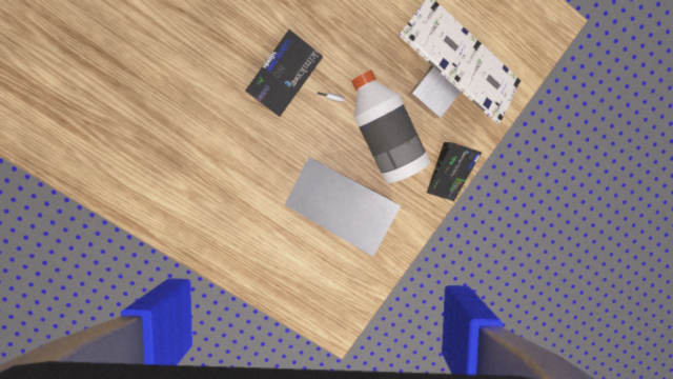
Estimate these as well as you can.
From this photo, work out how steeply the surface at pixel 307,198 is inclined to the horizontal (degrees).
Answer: 21°
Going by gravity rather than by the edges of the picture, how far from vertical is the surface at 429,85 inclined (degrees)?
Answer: 90°
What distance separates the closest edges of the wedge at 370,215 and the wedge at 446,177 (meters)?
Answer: 0.052 metres
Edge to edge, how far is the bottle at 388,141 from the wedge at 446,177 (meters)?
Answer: 0.025 metres
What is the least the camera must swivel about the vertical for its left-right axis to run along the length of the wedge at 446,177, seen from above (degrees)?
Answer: 73°
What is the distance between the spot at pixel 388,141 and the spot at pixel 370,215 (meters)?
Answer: 0.101 metres
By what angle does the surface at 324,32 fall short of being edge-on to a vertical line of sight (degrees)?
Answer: 90°
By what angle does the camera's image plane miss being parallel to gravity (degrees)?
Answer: 81°
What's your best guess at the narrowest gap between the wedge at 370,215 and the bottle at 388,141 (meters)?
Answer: 0.018 metres
